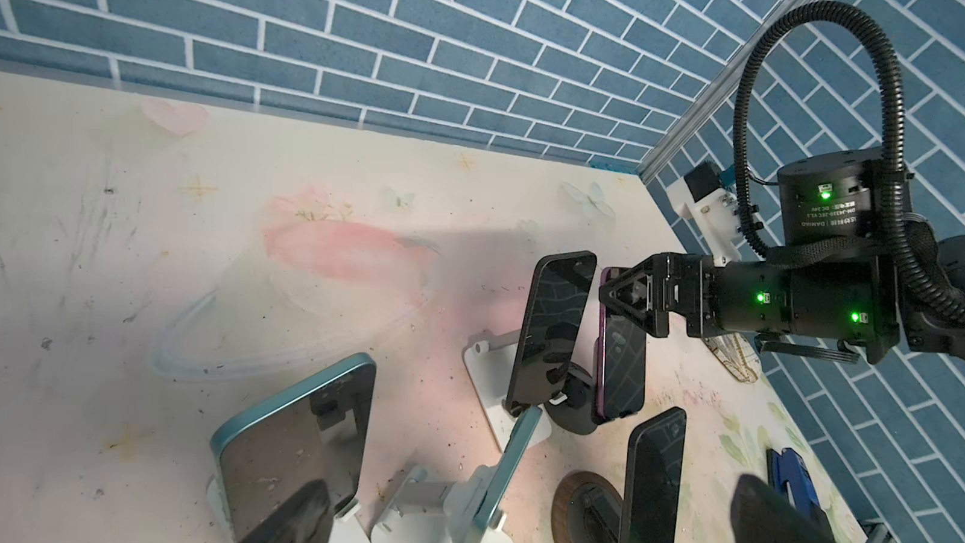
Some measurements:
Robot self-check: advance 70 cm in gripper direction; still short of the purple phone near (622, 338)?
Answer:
No
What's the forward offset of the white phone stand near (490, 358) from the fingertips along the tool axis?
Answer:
Around 293 mm
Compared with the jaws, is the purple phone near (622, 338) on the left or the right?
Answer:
Right
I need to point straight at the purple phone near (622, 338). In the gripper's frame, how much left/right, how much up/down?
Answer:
103 mm to the right and 173 mm down
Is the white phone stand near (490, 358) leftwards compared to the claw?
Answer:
Yes
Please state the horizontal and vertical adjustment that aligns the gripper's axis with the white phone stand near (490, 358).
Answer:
38 mm to the left and 202 mm down
